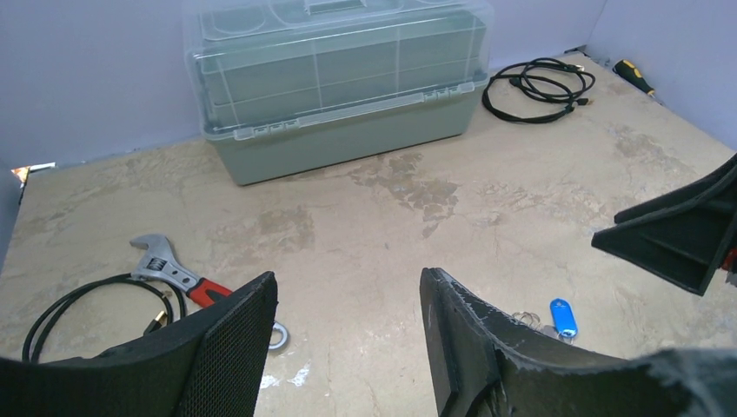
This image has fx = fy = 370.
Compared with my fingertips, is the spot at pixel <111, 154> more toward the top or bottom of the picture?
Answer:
The spot at pixel <111, 154> is nearer the top of the picture than the fingertips.
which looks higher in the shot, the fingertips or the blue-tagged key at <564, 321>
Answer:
In the shot, the fingertips appear higher than the blue-tagged key at <564, 321>.
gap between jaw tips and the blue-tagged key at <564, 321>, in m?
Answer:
That's about 0.375 m.
